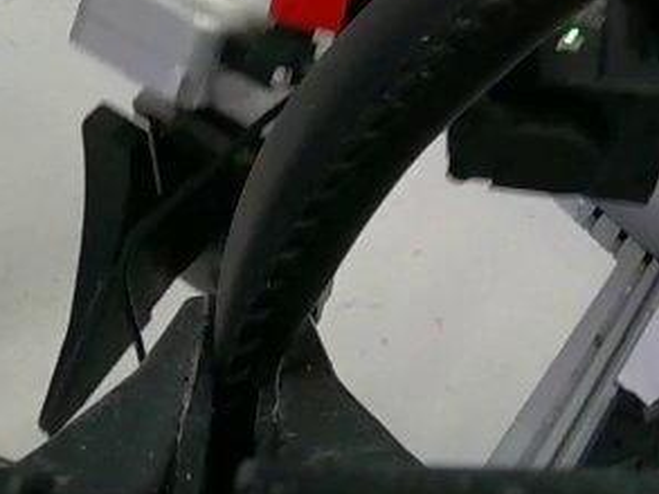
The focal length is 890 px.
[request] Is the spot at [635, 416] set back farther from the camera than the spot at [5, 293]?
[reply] Yes
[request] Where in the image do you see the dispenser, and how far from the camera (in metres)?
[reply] Dispenser not found
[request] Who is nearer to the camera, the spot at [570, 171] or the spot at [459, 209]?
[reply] The spot at [570, 171]
